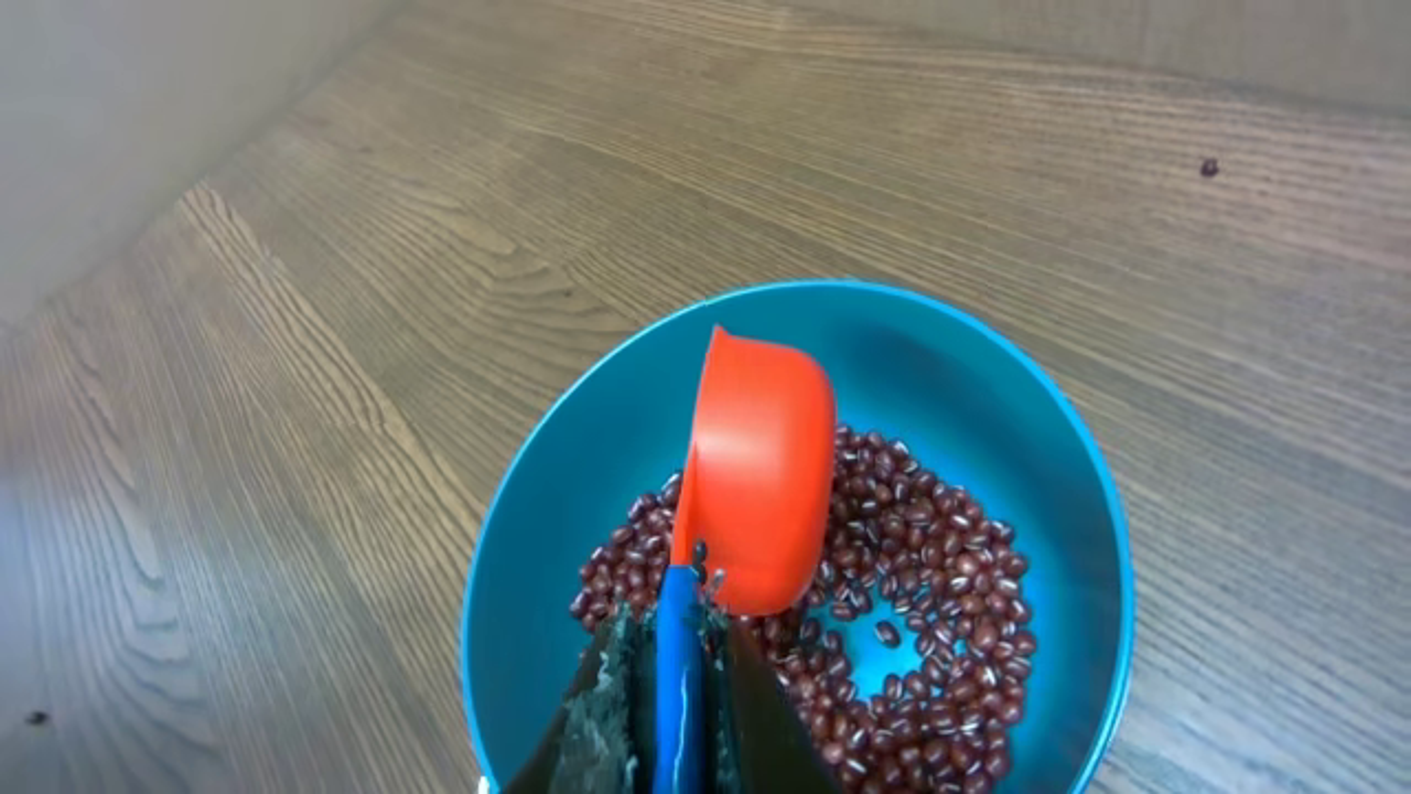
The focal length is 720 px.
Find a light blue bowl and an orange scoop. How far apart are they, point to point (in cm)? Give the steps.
Light blue bowl: pixel (938, 384), depth ≈ 21.6 cm
Orange scoop: pixel (757, 481), depth ≈ 13.7 cm
Gap across the image ≈ 6.4 cm
Depth gap = 21.6 - 13.7 = 7.9 cm
Straight-line distance = √(gap across the image² + depth gap²) = √(6.4² + 7.9²) = 10.2 cm
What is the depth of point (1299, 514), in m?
0.228
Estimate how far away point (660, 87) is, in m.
0.505
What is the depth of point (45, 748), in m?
0.376
